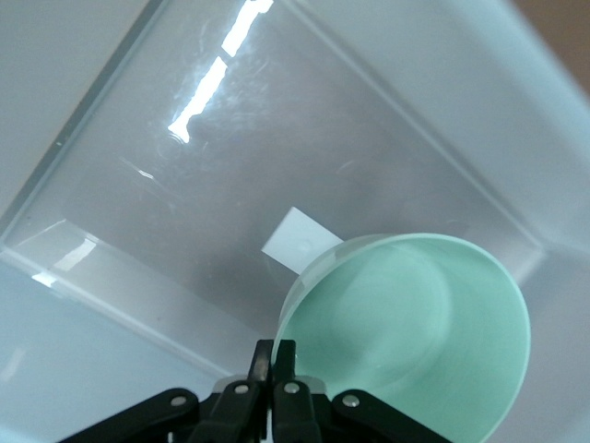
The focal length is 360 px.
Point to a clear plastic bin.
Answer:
[139, 166]

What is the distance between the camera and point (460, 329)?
0.194 m

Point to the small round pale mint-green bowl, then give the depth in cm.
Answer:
[415, 342], 20.6 cm

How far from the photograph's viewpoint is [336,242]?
0.751 ft

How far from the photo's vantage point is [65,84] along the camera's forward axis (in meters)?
0.184

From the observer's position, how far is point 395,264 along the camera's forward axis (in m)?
0.199

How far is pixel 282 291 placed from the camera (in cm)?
23.4

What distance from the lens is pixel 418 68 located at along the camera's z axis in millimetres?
206

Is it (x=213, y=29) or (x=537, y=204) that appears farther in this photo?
(x=537, y=204)

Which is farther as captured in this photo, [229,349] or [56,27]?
[229,349]

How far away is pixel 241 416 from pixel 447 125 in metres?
0.197

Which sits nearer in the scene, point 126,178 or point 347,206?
point 126,178

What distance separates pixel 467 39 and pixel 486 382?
0.188 metres

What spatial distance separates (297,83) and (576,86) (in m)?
0.178

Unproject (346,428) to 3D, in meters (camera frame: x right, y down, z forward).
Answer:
(0.014, 0.060, 0.104)

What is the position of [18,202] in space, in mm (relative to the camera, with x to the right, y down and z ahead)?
(-156, -13, 197)

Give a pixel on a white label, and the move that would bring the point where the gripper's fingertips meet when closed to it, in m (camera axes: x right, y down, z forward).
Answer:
[300,241], offset (0.012, -0.052, 0.060)

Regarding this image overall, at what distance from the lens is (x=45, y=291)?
213 mm

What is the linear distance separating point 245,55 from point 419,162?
4.75 inches

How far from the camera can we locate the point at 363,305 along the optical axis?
0.204 metres
